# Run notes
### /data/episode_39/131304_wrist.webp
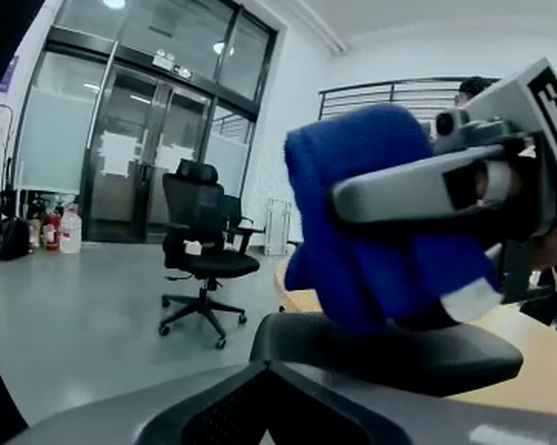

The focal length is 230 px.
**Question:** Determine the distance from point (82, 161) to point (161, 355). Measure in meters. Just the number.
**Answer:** 2.72

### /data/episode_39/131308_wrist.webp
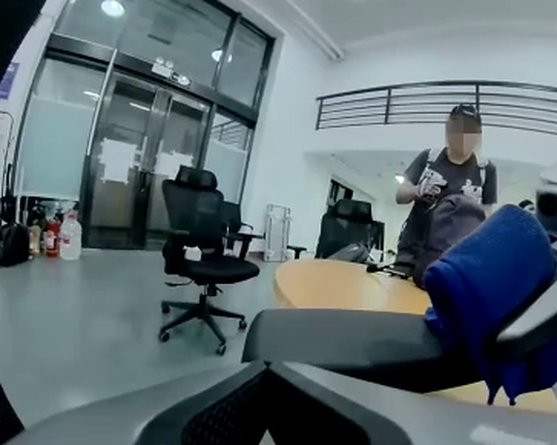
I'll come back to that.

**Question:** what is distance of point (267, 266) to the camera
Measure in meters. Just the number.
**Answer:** 3.84

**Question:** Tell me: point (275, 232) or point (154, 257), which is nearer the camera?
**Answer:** point (154, 257)

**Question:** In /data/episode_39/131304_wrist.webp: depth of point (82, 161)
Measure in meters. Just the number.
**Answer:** 2.35

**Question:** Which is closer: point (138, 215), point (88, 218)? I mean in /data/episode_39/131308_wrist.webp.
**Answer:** point (88, 218)

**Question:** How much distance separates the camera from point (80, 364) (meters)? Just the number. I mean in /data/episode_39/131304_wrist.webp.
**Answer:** 0.75

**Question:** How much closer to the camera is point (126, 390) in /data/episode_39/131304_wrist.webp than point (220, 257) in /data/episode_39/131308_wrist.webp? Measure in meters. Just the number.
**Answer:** 0.93

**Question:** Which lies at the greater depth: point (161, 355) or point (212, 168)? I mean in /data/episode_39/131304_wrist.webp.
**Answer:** point (212, 168)

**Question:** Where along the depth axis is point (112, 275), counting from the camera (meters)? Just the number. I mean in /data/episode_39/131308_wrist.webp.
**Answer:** 1.94

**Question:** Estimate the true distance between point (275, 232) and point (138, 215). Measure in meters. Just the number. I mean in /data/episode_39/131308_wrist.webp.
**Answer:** 2.49

